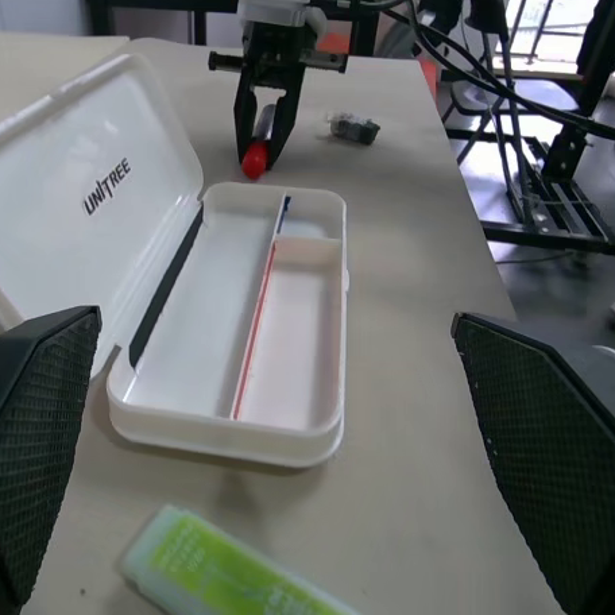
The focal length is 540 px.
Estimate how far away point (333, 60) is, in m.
0.390
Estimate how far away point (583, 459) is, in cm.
6.6
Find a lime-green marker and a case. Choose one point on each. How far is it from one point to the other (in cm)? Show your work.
Lime-green marker: at (185, 564), depth ≈ 14.7 cm
Case: at (74, 204), depth ≈ 23.1 cm
Gap in the image plane ≈ 12.7 cm
Depth gap = 23.1 - 14.7 = 8.4 cm
Straight-line distance = √(gap in the image plane² + depth gap²) = √(12.7² + 8.4²) = 15.2 cm
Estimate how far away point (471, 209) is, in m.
0.352
